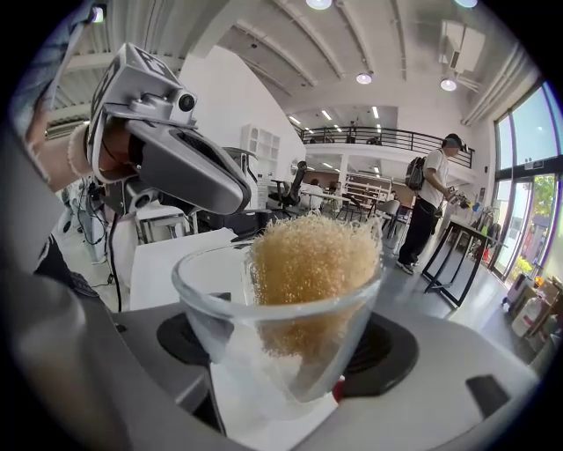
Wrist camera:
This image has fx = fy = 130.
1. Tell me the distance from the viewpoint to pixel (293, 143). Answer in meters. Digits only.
3.697
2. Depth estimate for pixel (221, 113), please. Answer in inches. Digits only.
75.7
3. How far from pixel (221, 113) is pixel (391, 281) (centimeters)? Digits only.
363.4
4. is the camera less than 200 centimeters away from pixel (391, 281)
Yes
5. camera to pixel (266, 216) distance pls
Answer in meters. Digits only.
0.321
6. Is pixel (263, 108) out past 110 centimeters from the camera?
Yes
